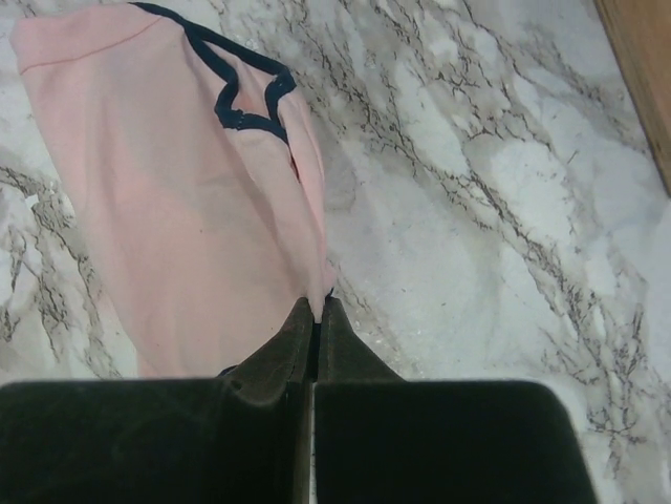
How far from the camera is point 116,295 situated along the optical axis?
21.0 cm

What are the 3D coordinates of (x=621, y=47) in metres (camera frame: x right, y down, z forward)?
(0.172, -0.126, 0.248)

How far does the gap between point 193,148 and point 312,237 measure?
0.347ft

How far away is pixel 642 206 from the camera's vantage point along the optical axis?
24.6 cm

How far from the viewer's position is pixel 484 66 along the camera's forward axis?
0.24 meters

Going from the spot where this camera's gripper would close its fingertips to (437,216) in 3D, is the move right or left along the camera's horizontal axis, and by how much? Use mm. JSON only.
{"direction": "right", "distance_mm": 63}

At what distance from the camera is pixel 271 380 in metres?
0.08

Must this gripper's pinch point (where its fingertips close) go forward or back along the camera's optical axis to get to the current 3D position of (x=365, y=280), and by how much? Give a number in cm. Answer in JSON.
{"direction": "forward", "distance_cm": 7.9}

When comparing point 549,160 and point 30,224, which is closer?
point 30,224

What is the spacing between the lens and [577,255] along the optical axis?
240 mm

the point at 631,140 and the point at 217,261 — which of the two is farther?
the point at 631,140

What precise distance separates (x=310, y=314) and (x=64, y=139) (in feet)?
0.58

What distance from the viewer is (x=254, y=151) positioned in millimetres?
151

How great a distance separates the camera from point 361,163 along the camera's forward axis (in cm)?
23.4

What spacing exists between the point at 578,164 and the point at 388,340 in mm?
155

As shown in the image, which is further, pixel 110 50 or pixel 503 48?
pixel 503 48

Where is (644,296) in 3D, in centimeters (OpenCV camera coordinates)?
(18.1, 2.5, 24.1)

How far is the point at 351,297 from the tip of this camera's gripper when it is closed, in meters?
0.08

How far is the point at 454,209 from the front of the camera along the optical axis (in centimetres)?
23.6

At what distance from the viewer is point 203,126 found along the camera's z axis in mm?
210

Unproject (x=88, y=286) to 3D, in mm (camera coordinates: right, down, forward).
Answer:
(-132, 17, 216)

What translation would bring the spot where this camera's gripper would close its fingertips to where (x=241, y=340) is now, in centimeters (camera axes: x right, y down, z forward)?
(-4.2, 2.3, 5.6)

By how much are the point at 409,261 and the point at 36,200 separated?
0.20 metres

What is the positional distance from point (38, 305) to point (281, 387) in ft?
0.67

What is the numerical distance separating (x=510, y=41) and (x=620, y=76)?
2.86 inches
